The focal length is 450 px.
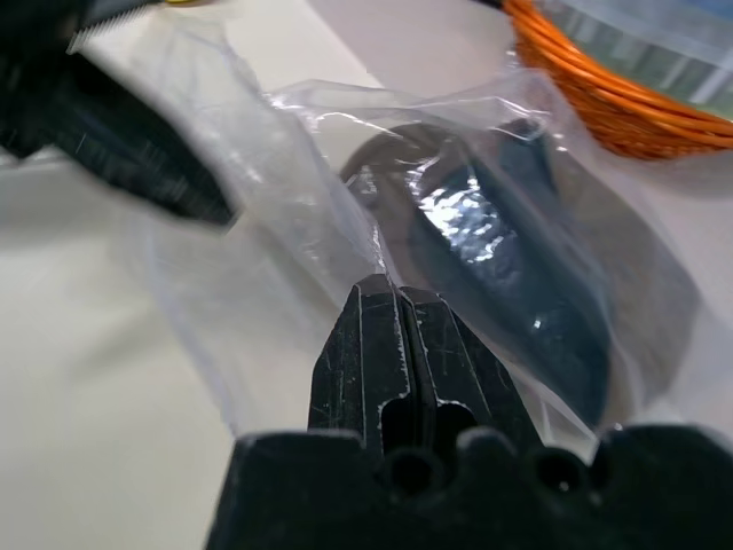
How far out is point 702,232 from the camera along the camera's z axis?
0.36 meters

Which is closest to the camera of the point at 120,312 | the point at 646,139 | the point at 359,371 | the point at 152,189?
the point at 359,371

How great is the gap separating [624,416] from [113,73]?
26.5cm

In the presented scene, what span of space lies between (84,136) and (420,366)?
12.7 cm

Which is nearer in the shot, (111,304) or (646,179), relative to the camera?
(111,304)

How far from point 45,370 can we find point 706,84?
1.590 feet

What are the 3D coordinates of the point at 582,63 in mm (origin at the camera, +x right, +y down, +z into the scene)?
(160, -152, 324)

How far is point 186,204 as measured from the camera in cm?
14.9

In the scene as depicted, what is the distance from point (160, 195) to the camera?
0.15 meters

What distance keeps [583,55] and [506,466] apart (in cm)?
35.7

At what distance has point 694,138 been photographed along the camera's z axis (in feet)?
1.11

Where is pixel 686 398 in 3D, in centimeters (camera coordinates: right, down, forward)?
(18.1, 6.9, 24.8)

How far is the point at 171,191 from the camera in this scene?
14.6cm

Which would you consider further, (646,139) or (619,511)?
(646,139)

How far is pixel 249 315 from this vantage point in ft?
0.78

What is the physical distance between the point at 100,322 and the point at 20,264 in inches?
2.10

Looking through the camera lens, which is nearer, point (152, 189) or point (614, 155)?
point (152, 189)

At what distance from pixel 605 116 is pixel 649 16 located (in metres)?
0.08

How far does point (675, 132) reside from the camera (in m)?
0.33

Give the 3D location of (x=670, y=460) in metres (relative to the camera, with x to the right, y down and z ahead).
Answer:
(0.036, 0.022, 0.052)

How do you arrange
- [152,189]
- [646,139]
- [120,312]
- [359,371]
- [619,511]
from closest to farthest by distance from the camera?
[619,511] < [359,371] < [152,189] < [120,312] < [646,139]

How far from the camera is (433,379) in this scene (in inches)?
2.65

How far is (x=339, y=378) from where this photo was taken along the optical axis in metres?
0.07
